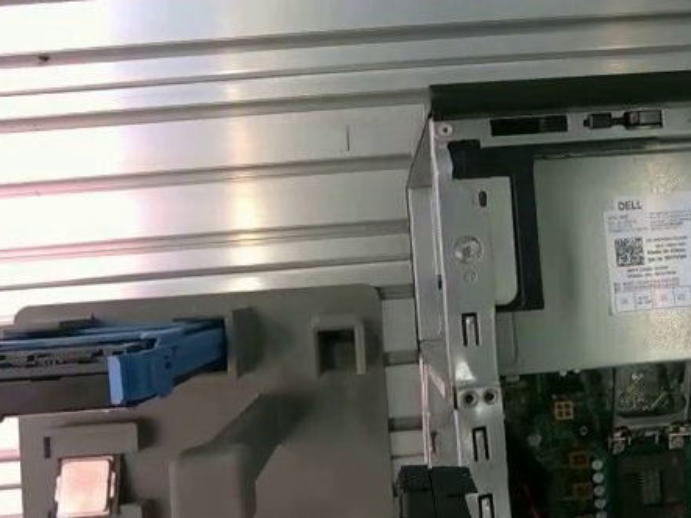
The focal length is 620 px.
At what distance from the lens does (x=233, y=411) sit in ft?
1.220

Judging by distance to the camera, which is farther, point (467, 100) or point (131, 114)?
point (131, 114)

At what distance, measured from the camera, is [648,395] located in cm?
34.5

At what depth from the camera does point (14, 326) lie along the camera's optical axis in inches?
14.96

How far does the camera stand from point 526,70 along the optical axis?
380 millimetres

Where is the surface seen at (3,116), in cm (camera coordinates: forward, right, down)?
(39.7, -21.1, -8.9)

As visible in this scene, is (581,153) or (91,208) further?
(91,208)

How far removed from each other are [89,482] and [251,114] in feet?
0.777

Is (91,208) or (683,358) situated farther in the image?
(91,208)

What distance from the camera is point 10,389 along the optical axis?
0.229 metres

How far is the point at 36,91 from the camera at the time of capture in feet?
1.300

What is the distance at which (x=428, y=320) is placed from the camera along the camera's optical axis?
364 mm

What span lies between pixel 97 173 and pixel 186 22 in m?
0.109

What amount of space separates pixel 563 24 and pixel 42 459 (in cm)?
41.3

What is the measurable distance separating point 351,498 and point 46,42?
33.7 cm

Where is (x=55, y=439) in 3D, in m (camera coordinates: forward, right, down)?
(0.369, -0.168, 0.104)

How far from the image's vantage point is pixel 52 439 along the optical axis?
0.369m
